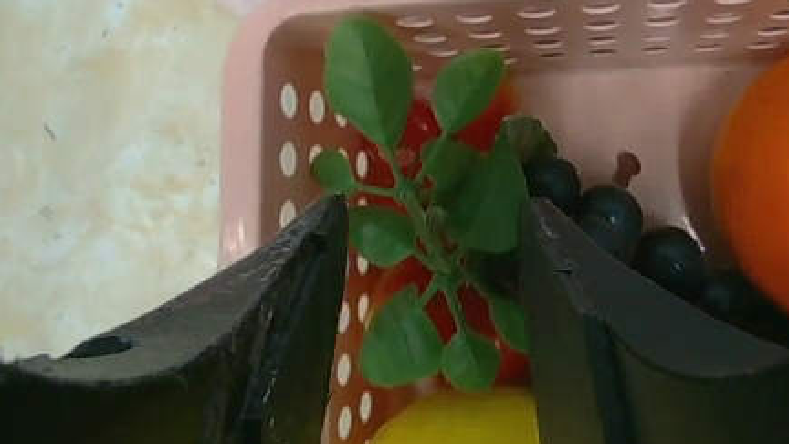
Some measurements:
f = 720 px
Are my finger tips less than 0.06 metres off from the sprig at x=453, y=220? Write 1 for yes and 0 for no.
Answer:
1
